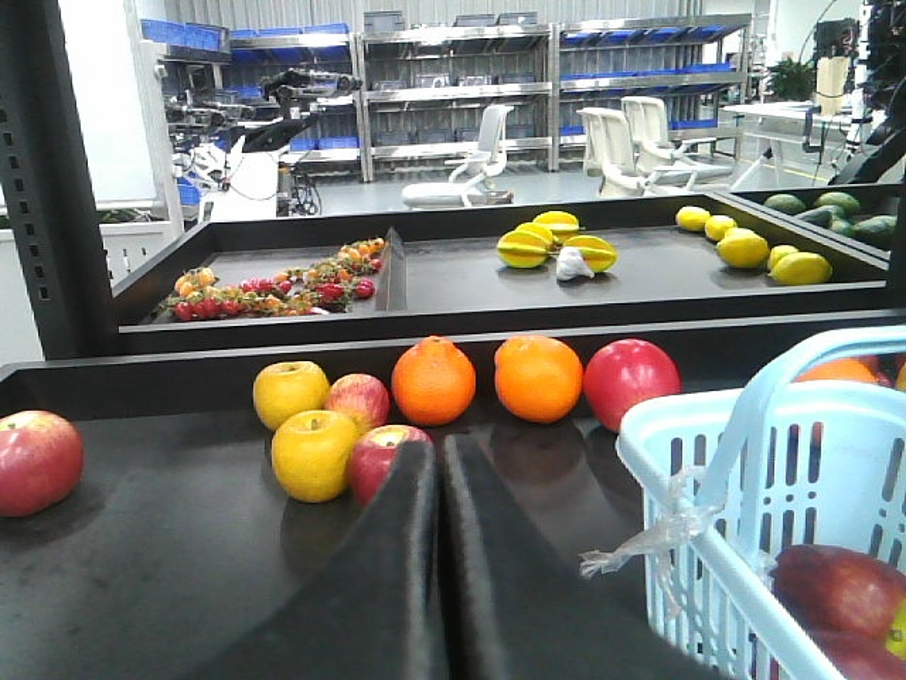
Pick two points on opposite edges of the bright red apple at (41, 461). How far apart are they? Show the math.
Actual span: about 8.5 cm
Endpoints: (41, 411), (41, 509)
Span in pixels = 509 - 411 = 98 px
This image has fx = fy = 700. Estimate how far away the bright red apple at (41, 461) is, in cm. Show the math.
Distance from the camera = focal length * actual span / span in pixels = 700 * 8.5 / 98 = 60.7 cm
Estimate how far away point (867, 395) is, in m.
0.460
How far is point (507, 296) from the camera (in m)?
1.176
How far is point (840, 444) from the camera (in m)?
0.470
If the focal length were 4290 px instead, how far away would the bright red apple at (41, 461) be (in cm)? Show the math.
Distance from the camera = focal length * actual span / span in pixels = 4290 * 8.5 / 98 = 372.1 cm
